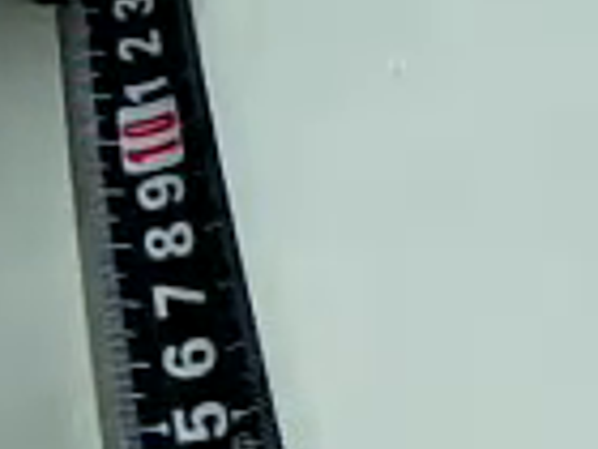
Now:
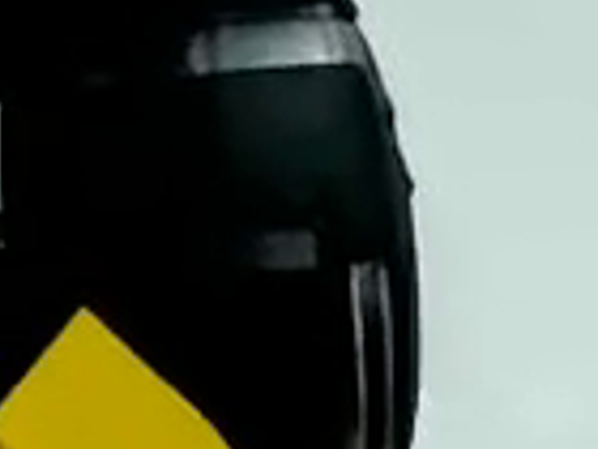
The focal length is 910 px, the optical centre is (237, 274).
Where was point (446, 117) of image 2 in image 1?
out of view
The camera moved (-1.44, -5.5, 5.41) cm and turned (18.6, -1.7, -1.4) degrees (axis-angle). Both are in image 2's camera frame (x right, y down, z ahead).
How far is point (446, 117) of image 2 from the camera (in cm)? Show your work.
Same point in image 1: out of view, so can't triangulate
Depth ≈ 21.5 cm
